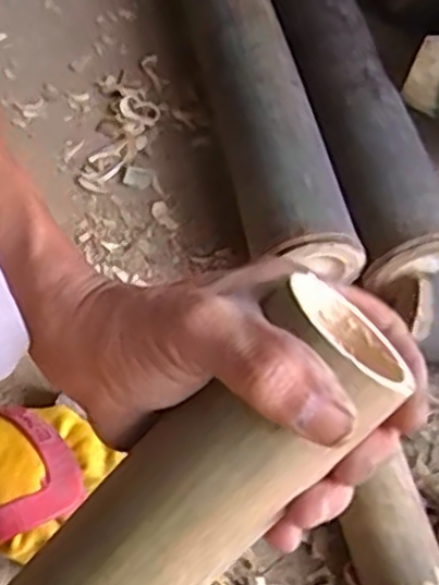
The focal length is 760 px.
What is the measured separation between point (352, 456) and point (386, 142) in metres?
0.399

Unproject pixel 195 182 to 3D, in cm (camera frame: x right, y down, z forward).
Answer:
(-2.1, -9.4, 66.0)

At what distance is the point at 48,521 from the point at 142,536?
132mm

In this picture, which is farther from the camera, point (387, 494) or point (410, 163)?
point (410, 163)

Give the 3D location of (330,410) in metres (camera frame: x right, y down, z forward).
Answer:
(0.031, 0.033, 0.216)

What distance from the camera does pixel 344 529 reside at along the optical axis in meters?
0.463

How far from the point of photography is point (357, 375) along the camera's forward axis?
22.2cm

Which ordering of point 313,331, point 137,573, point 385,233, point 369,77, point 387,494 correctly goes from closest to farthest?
point 313,331 → point 137,573 → point 387,494 → point 385,233 → point 369,77

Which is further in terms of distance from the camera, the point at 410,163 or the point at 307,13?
the point at 307,13

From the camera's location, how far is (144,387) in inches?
9.62

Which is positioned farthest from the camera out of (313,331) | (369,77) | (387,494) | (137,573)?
(369,77)

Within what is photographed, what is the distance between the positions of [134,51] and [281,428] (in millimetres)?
585

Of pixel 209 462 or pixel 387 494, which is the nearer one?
pixel 209 462

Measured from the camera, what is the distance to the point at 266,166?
1.890 ft

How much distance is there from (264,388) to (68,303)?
0.280 feet

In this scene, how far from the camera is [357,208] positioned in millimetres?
568

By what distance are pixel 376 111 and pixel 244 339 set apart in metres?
0.433

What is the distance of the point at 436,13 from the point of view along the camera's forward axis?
898 millimetres

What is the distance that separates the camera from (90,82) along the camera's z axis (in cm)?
69.9

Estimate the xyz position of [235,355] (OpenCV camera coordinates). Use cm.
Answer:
(0.4, 1.8, 22.0)

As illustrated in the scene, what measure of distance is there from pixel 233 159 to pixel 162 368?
1.307 ft

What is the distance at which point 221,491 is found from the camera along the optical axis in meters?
0.239

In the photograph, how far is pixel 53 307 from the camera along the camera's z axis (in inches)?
10.46
